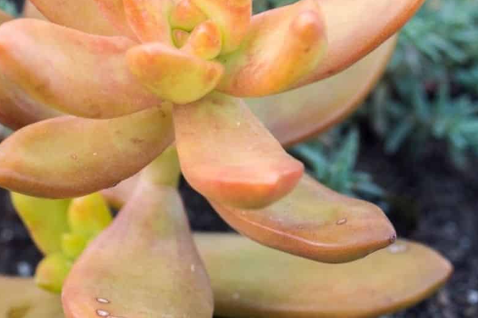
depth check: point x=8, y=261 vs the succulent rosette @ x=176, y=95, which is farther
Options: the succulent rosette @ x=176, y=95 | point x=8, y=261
point x=8, y=261
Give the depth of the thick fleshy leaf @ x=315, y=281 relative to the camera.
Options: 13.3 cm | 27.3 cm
27.3 cm
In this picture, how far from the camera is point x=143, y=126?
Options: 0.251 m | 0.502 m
0.251 m
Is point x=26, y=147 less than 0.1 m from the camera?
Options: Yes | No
No
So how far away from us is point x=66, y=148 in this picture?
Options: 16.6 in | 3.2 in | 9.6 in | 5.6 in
9.6 in
